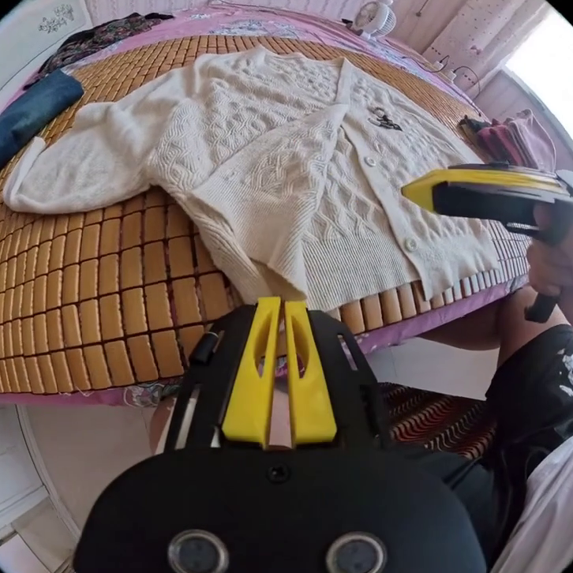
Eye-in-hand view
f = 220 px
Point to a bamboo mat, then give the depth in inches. (87, 290), 7.1 inches
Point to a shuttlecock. I can't see the shuttlecock here.
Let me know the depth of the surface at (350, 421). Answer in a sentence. I'd estimate 2.4 inches.
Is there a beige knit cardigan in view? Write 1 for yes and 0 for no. 1
